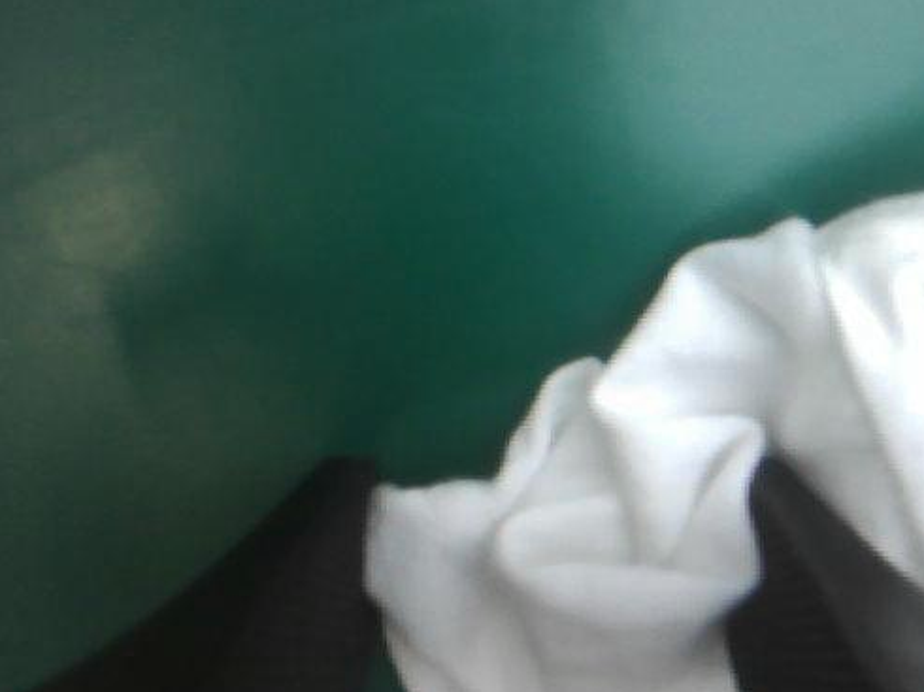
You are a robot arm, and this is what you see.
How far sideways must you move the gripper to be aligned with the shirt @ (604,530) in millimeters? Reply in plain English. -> Taken left-right from the claw, the shirt @ (604,530) is located 5 millimetres to the right.
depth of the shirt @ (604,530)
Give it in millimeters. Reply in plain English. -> The distance between the camera and the shirt @ (604,530) comes out to 116 millimetres.
